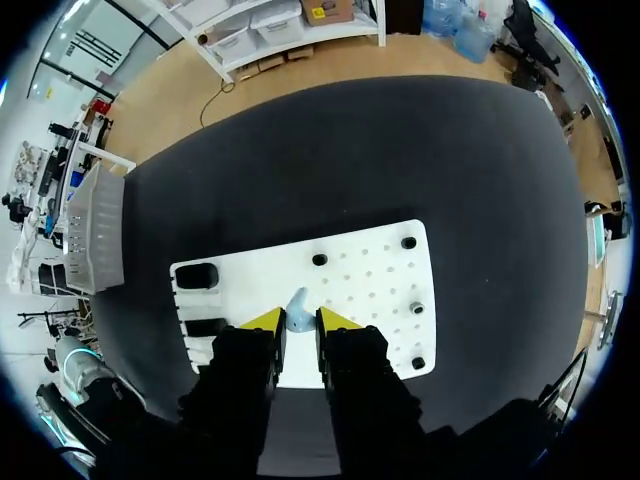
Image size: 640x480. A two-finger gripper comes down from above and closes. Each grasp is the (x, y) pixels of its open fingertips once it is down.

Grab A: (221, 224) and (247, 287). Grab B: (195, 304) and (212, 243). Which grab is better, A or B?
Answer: B

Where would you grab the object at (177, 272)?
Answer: [[198, 254], [204, 297]]

